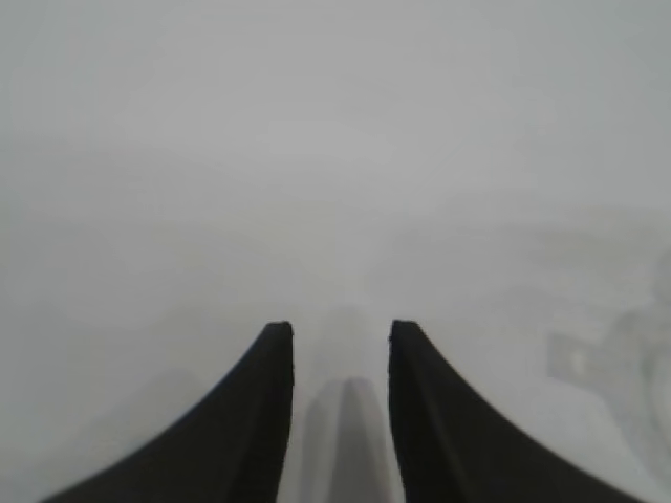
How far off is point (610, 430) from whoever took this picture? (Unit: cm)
~16.1 centimetres
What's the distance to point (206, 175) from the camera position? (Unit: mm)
~208 millimetres
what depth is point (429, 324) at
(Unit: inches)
~7.0 inches
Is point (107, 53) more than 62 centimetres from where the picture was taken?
no
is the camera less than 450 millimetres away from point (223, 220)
yes
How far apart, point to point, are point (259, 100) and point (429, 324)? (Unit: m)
~0.128 metres
